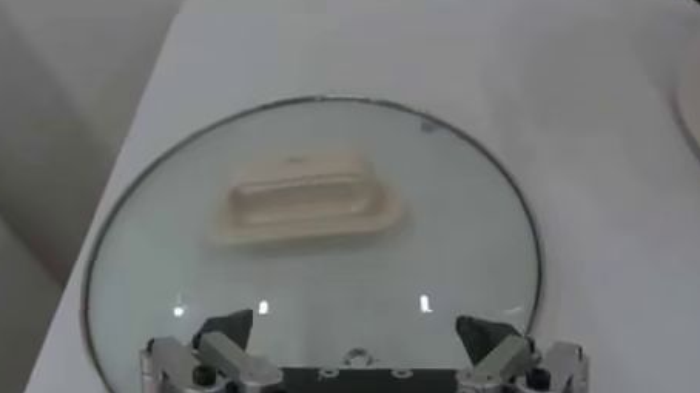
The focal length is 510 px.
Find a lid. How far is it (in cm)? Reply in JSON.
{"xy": [360, 296], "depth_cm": 29.3}
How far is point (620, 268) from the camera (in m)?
0.294
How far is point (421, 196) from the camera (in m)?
0.336
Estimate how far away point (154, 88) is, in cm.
45.9
